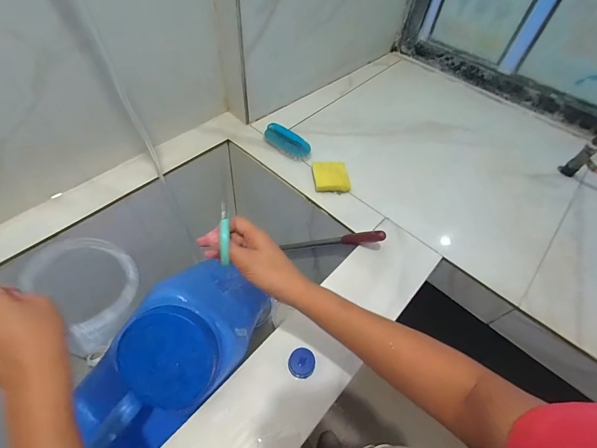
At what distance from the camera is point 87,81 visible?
55.3cm

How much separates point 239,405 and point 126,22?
0.67 meters

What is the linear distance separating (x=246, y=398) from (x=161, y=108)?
588mm

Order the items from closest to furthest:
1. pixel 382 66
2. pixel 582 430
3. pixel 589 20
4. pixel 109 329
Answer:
pixel 582 430, pixel 109 329, pixel 589 20, pixel 382 66

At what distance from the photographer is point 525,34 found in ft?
2.58

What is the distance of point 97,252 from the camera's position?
0.42 m

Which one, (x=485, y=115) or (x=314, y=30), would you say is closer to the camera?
(x=314, y=30)

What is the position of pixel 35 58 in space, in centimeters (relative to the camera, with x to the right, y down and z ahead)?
(-40.6, -25.5, 48.3)

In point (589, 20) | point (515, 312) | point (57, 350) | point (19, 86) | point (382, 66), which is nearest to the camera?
point (57, 350)

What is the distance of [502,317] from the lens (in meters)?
0.57

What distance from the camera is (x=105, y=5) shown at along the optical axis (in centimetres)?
53.5

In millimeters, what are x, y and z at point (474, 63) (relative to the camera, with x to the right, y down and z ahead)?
(505, -461, 897)

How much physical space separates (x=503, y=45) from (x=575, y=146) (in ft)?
1.13

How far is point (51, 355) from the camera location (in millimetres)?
288

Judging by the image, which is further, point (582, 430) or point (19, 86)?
point (19, 86)

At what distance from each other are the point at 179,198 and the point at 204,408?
1.447ft

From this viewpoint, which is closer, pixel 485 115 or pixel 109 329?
pixel 109 329

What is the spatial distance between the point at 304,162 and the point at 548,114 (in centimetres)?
68.4

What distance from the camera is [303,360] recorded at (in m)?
0.45

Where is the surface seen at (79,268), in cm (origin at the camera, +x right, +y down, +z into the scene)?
(-28.0, 5.7, 40.0)

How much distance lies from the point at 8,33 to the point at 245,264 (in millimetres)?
490

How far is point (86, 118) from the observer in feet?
1.90

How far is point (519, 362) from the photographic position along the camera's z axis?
60.0cm
